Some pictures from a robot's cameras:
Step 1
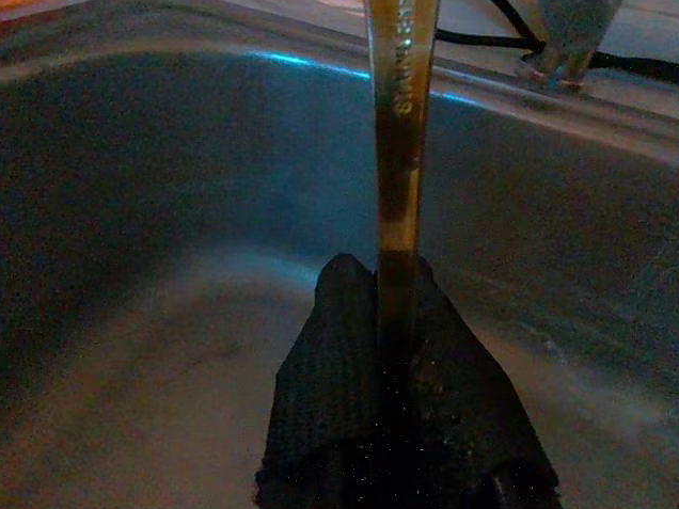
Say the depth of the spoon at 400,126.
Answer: About 0.061 meters from the camera.
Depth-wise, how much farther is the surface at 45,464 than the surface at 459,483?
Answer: My estimate is 0.170 meters.
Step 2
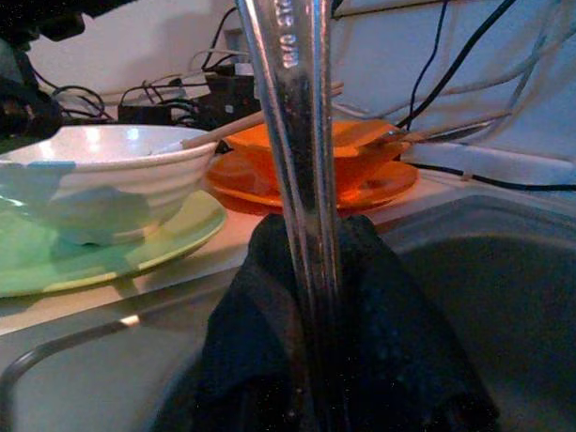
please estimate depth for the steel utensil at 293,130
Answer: Somewhere near 0.061 meters.
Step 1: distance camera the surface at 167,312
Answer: Depth: 0.290 meters.
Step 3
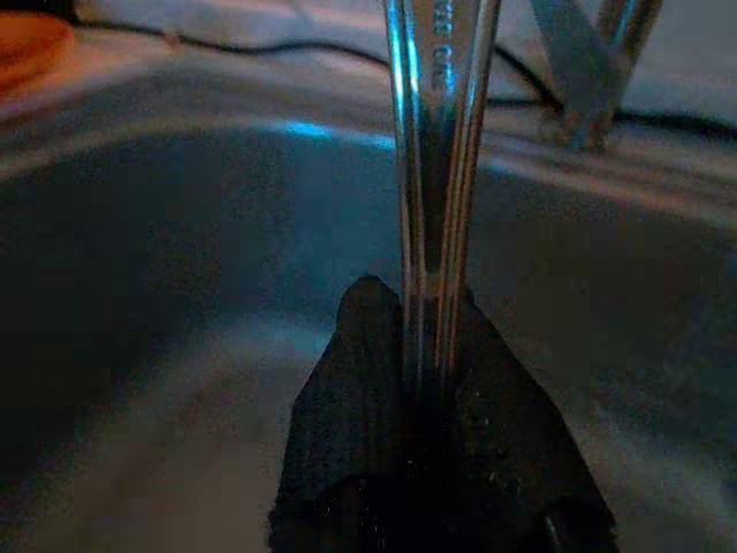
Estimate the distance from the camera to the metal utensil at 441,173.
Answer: 0.063 meters.
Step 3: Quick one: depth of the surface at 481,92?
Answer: It's about 0.064 meters away.
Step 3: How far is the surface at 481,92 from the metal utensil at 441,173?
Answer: 0.013 meters or so.
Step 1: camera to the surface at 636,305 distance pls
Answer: About 0.257 meters.
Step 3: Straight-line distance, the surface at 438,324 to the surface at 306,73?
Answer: It's about 0.291 meters.
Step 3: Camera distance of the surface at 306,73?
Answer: The depth is 0.315 meters.
